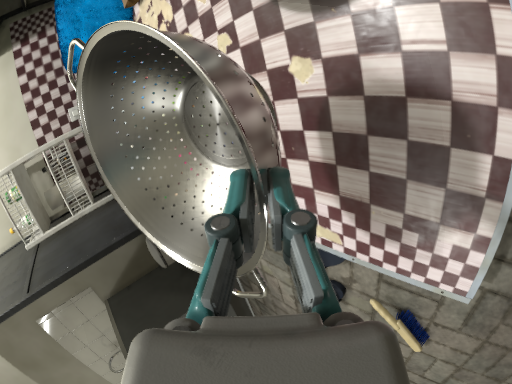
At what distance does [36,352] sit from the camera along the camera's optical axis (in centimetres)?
103.2

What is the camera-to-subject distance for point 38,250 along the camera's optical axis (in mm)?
835

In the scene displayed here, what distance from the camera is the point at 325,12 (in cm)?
26.7

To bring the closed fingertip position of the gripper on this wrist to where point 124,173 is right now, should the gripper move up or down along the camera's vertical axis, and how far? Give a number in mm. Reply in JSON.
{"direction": "up", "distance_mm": 27}

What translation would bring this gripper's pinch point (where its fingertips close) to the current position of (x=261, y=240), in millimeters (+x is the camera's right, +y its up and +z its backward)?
(1, -26, -13)

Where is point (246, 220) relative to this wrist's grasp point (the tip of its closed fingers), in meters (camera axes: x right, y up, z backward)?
(-0.007, -0.009, 0.030)

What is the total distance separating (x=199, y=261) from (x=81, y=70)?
0.224 metres

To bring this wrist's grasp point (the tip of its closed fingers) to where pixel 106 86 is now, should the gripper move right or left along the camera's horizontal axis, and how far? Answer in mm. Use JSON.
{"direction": "left", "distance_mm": 158}

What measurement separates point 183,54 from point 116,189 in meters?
0.226

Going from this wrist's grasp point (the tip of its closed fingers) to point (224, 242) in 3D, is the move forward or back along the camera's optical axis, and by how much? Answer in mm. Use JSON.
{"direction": "back", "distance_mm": 42}

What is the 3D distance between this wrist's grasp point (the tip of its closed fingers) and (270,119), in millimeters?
54

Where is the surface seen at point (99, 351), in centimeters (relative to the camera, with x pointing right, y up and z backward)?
(-131.0, -133.5, -142.0)

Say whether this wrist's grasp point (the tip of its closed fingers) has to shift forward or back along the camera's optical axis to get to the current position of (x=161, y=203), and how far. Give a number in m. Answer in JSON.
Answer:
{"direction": "forward", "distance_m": 0.155}

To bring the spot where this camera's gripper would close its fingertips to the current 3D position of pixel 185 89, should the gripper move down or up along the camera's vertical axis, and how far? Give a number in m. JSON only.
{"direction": "up", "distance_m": 0.120}

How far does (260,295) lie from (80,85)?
0.260m

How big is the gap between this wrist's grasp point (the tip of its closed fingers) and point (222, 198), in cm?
15.3

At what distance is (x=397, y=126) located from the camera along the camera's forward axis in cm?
28.1

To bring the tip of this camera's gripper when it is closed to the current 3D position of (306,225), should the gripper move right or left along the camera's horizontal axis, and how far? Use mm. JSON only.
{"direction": "right", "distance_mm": 18}

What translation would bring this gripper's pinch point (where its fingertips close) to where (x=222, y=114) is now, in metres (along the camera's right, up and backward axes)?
(-0.038, 0.085, -0.107)

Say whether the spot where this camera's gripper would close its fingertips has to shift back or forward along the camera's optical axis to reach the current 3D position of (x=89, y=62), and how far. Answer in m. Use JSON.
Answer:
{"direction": "forward", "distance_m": 0.019}
